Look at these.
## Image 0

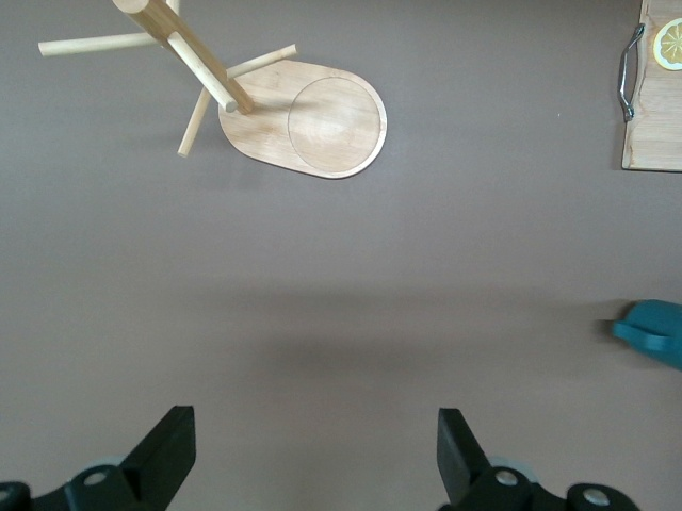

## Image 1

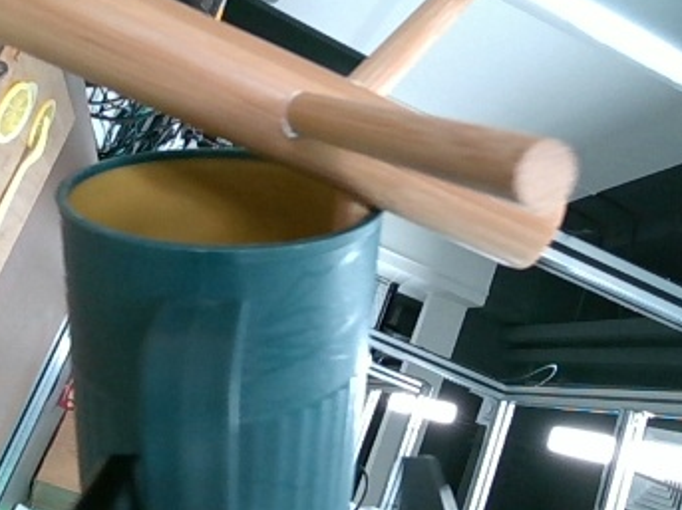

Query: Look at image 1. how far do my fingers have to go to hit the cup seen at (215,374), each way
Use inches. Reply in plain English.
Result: Should be 0.4 inches left, 1.2 inches up and 0.5 inches back.
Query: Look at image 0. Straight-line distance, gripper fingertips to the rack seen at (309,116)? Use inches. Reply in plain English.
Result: Roughly 17.4 inches.
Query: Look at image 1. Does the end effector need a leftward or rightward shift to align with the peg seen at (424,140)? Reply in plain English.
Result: Right, judging by the image.
